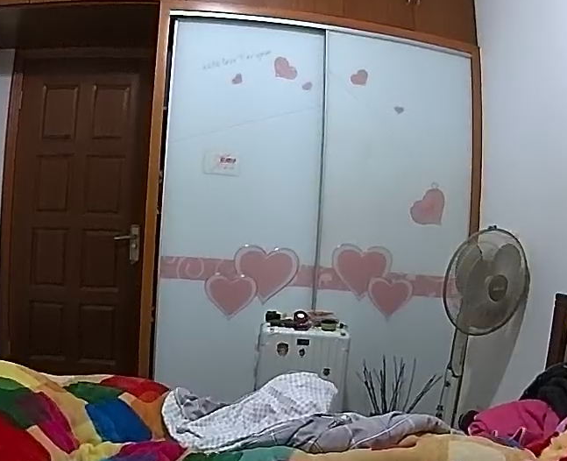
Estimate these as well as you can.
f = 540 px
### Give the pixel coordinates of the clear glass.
I'd need a view that shows the clear glass, and this one doesn't.

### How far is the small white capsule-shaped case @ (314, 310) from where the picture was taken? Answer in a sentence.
No small white capsule-shaped case in view, so I can't say.

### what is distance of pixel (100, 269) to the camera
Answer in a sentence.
I'd estimate 284 centimetres.

